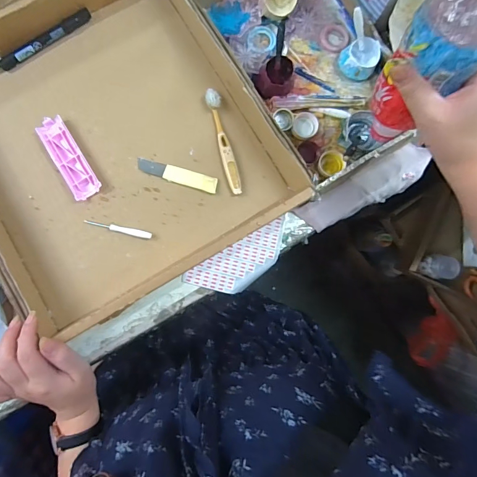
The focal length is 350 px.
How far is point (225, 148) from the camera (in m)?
0.433
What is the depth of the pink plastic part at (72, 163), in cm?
43.6
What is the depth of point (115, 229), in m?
0.418
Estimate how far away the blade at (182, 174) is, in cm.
43.2
